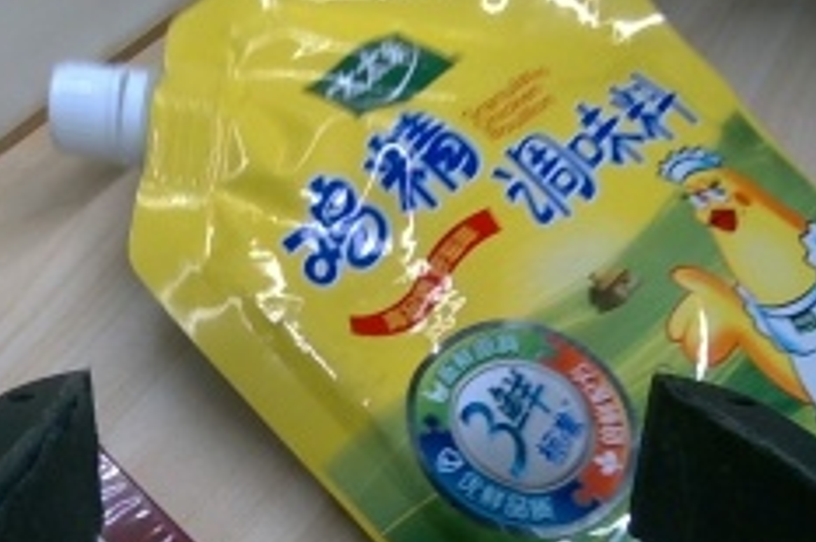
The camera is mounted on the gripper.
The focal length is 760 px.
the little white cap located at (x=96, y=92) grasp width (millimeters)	22
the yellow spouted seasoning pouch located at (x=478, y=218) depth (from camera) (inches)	6.1
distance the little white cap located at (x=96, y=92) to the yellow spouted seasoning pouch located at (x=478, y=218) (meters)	0.089
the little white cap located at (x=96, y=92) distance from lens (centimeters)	17.0
